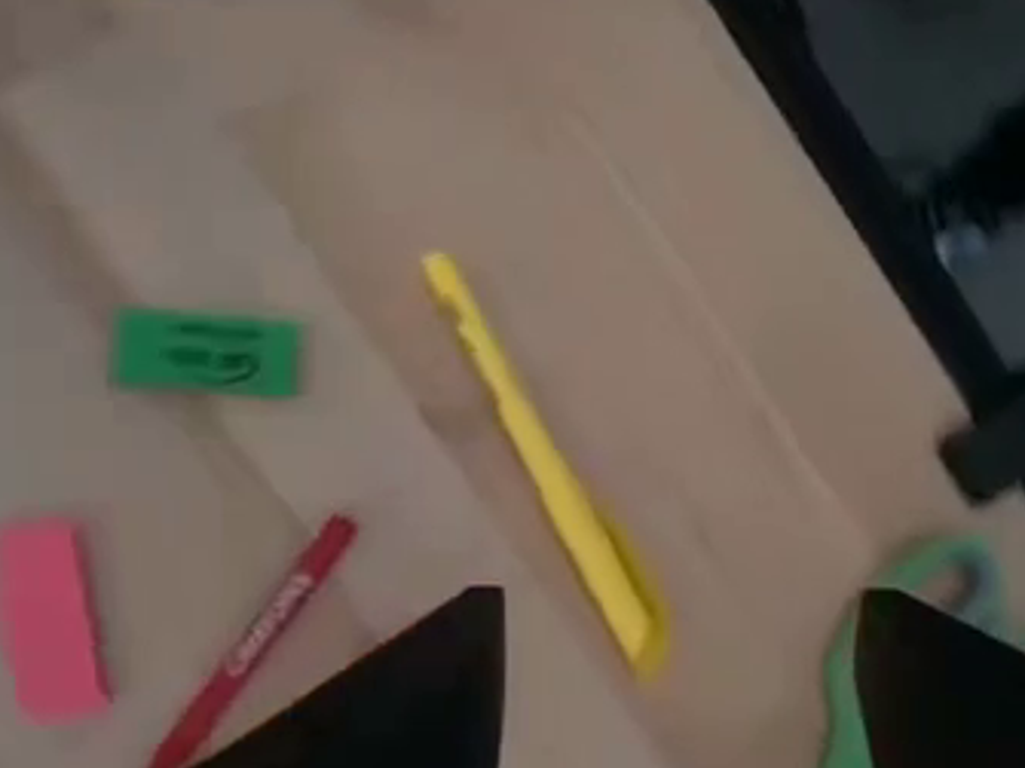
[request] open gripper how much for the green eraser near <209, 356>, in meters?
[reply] 0.021 m.
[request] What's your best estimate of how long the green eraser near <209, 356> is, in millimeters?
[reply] 48 mm.
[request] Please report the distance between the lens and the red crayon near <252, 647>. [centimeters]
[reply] 26.5 cm.
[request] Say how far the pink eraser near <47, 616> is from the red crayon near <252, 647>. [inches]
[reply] 2.0 in.
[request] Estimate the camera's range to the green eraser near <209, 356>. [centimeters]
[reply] 26.6 cm.
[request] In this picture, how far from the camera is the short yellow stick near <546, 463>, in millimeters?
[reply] 284 mm.
